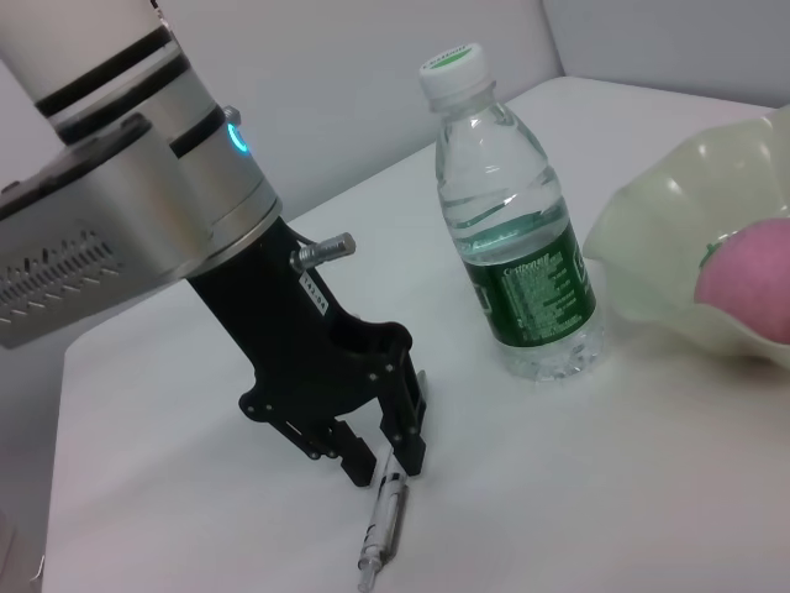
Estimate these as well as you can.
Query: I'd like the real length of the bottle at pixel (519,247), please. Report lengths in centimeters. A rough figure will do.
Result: Approximately 18 cm
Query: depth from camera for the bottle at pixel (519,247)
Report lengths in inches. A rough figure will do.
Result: Approximately 14 in
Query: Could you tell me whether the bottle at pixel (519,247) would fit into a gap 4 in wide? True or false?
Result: True
